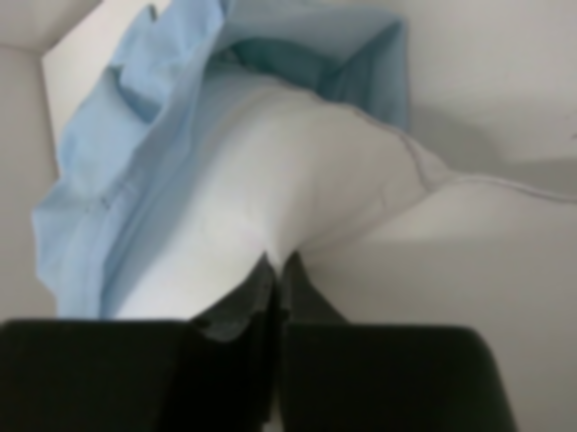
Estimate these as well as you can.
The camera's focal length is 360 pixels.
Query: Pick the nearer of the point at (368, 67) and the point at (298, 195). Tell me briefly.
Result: The point at (298, 195) is closest.
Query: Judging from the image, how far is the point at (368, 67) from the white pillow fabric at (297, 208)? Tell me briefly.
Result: My estimate is 0.173 metres.
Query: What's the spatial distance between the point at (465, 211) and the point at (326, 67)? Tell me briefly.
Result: Roughly 0.146 metres in a straight line.
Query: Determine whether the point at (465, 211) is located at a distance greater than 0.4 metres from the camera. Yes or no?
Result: no
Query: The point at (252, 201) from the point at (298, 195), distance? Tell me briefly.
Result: approx 0.027 metres
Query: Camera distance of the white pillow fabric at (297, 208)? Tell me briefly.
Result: Its depth is about 0.151 metres.
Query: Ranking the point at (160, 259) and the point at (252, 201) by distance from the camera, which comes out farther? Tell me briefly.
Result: the point at (160, 259)
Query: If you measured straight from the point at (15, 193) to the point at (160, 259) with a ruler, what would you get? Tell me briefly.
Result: It's about 0.637 metres.
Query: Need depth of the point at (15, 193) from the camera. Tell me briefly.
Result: Depth: 0.651 metres.
